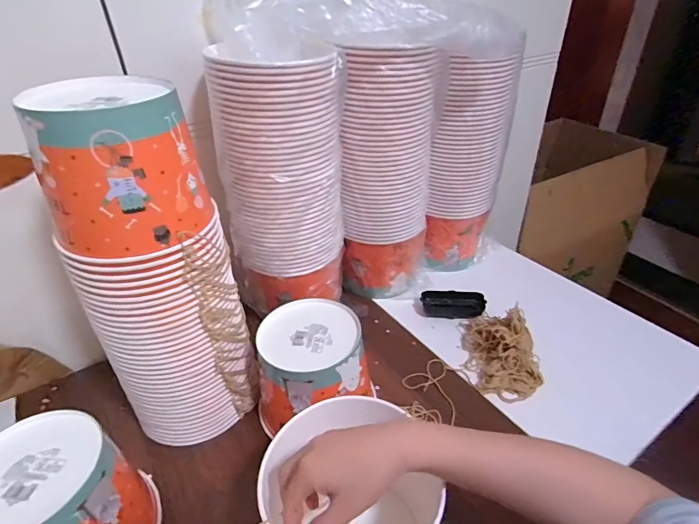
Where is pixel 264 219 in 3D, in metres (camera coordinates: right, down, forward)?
(-0.117, -0.058, 0.578)

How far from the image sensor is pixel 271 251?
0.60 m

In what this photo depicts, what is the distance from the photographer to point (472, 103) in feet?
2.14

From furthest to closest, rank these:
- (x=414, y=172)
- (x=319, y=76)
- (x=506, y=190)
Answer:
(x=506, y=190)
(x=414, y=172)
(x=319, y=76)

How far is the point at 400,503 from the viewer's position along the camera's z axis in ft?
1.57

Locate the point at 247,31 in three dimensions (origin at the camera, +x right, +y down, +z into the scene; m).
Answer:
(-0.121, -0.274, 0.499)

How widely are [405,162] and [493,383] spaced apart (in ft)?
1.16

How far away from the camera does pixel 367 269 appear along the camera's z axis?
748mm

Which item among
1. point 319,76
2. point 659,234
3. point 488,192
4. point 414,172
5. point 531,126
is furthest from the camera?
point 659,234

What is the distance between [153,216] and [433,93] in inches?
17.16

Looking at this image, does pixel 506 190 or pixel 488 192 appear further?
pixel 506 190

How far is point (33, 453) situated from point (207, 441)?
0.19 metres

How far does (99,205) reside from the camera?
37.4 cm

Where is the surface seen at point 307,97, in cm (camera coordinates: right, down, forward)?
(-5.0, -19.8, 50.4)

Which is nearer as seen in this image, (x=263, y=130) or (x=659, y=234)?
(x=263, y=130)

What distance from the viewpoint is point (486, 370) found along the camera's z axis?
0.63 m

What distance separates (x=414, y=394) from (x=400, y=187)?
1.041 feet

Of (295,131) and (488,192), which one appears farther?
(488,192)

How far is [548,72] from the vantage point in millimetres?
968

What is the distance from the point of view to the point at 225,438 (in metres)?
0.56

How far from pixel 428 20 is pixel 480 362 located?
0.48 m

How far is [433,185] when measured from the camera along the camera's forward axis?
719mm

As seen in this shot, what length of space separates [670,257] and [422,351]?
2.15m
